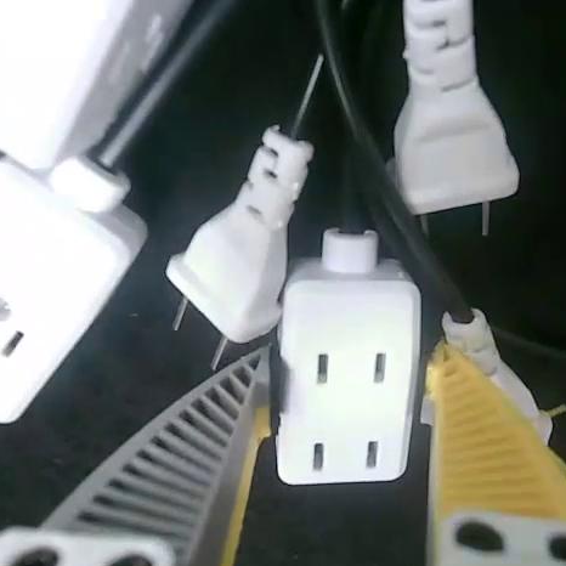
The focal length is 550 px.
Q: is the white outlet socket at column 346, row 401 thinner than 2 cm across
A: nope
